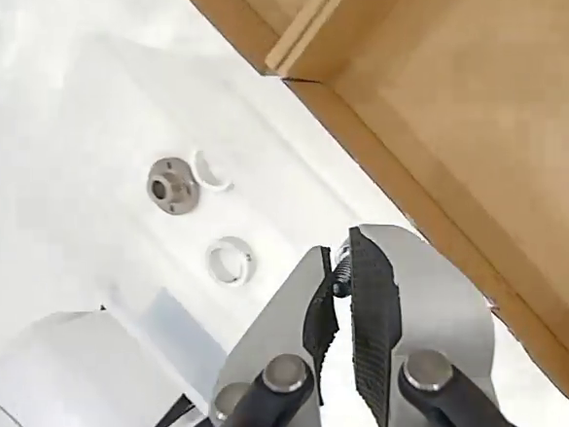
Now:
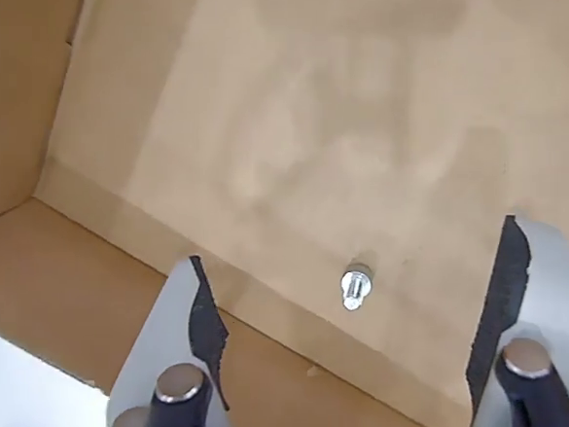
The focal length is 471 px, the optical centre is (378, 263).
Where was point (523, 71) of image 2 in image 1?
out of view
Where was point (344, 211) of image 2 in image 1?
[496, 119]
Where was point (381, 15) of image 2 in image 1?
[544, 19]
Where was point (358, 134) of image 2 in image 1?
[516, 77]
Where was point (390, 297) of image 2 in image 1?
[508, 177]
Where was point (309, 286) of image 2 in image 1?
[463, 163]
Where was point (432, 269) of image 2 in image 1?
[537, 163]
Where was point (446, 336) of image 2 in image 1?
[535, 210]
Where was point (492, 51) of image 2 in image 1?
out of view
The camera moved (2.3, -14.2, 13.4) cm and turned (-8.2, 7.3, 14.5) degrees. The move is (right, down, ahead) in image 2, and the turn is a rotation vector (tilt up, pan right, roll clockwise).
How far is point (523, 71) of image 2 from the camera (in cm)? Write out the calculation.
Same point in image 1: out of view, so can't triangulate
Estimated depth ≈ 15.0 cm
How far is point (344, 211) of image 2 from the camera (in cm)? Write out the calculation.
Same point in image 1: (496, 119)
Lens distortion: small
With the camera's turn undone = (496, 119) rotated by (8.2, -7.3, -14.5) degrees = (390, 27)
Disparity in y = 27 − 211 = -184 px
Pixels from centre = 27 − 263 = -236 px
Depth = (focal length × move down − pixels from centre × move ahead) ÷ disparity = (471 × (-14.2) − (-236) × 13.4) ÷ (-184) = (-6688.2 − (-3162.4)) ÷ (-184) = -3525.8 ÷ (-184) = 19.2 cm
